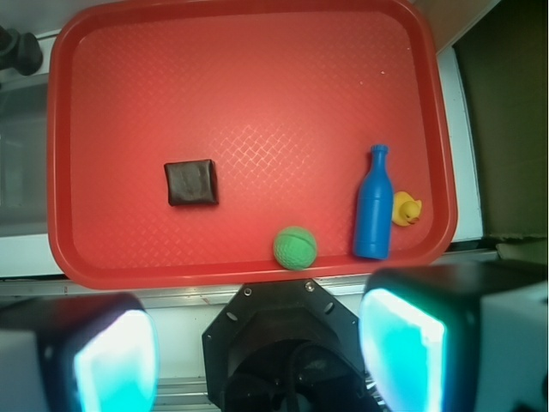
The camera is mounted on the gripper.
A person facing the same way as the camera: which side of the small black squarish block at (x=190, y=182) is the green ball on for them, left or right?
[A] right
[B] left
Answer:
A
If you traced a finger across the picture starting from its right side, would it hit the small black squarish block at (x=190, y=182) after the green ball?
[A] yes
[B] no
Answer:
A
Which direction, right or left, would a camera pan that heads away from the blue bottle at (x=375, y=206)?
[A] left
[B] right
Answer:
A
